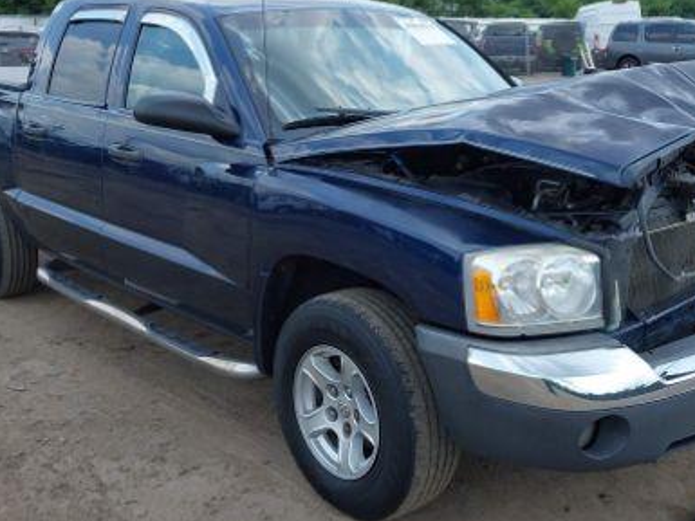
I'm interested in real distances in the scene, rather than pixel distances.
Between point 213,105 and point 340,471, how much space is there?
5.06 feet

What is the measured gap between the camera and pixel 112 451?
4.25m

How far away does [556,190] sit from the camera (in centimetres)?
340

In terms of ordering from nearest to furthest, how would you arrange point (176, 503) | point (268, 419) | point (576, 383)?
point (576, 383) < point (176, 503) < point (268, 419)

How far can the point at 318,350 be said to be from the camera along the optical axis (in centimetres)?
357

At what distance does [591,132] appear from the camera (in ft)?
10.3

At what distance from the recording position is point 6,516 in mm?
3707

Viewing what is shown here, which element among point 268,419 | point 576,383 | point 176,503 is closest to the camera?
point 576,383

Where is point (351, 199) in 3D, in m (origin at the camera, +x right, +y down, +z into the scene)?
(0.01, -0.21, 3.44)

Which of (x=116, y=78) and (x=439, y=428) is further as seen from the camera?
(x=116, y=78)

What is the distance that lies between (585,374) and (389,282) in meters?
0.72

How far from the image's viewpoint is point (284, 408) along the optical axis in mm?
3802

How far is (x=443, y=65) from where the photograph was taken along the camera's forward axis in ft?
15.4

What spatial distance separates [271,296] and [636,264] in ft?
4.62

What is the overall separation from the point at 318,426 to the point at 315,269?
59cm

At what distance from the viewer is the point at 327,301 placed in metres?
3.49

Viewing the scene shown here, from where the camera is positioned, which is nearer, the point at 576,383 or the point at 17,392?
the point at 576,383

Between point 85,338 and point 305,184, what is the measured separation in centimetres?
255

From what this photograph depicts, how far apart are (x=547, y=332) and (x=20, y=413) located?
8.80 ft

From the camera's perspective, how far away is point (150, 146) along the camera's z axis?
4408 millimetres

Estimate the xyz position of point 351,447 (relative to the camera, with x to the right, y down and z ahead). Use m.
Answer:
(0.01, 0.68, 3.60)

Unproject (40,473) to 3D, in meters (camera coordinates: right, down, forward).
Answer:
(-1.24, 0.86, 4.05)

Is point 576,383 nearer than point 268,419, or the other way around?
point 576,383
